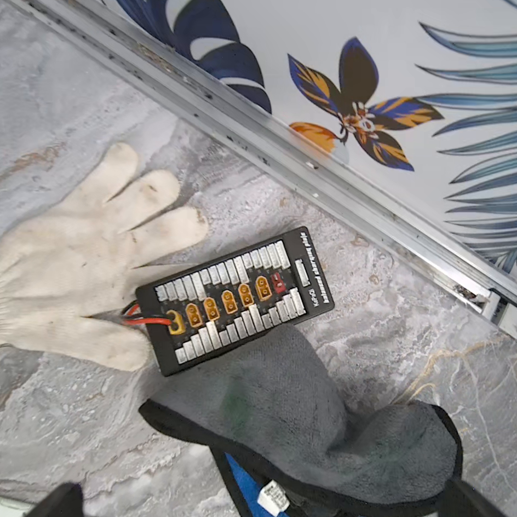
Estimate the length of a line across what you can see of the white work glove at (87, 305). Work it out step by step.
Actual size ≈ 14.1 cm
Endpoints: (32, 218), (127, 369)
Size in the image = √((127 - 32)² + (369 - 218)²) = 178 px
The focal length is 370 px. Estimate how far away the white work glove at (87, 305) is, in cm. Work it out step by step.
Distance from the camera = focal length × actual size / size in the image = 370 × 14.1 / 178 = 29.3 cm
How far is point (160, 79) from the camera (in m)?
0.344
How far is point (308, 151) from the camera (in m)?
0.348
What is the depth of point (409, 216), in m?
0.345
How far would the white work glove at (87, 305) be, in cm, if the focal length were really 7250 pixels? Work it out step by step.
Distance from the camera = focal length × actual size / size in the image = 7250 × 14.1 / 178 = 574.3 cm
